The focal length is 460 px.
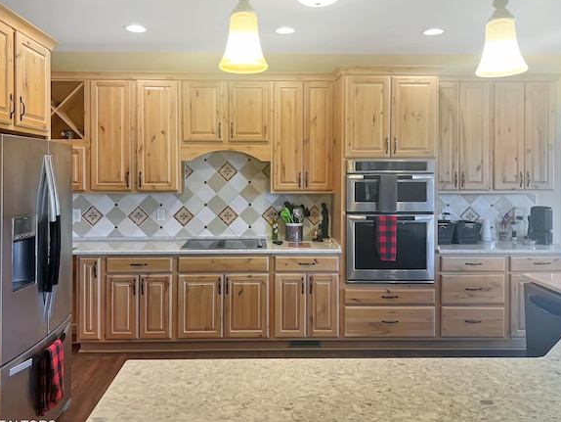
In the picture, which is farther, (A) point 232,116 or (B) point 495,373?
(A) point 232,116

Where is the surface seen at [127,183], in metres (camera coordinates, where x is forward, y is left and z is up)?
(4.04, 1.36, 0.24)

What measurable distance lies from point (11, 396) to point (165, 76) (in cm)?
281

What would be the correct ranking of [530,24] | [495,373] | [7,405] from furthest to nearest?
1. [530,24]
2. [7,405]
3. [495,373]

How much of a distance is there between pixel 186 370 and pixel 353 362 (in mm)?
475

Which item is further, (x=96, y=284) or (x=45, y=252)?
(x=96, y=284)

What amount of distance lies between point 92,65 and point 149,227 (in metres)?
1.60

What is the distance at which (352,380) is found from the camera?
119 centimetres

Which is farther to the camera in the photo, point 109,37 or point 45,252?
point 109,37

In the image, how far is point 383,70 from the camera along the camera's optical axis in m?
3.89

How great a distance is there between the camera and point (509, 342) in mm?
4003

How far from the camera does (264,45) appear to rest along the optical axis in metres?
4.10

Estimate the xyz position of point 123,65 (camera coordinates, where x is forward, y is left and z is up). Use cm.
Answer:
(426, 147, 136)

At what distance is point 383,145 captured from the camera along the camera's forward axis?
12.8 feet

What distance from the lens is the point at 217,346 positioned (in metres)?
3.93

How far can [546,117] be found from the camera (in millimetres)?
4174

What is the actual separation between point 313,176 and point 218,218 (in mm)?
1018

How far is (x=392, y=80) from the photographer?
3.91 meters

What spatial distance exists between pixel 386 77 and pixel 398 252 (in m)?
1.47

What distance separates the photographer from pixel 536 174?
4174mm

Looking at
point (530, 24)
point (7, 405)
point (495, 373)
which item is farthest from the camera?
point (530, 24)

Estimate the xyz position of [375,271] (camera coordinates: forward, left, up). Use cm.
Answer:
(390, -80, -51)

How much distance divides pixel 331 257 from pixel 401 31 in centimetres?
194
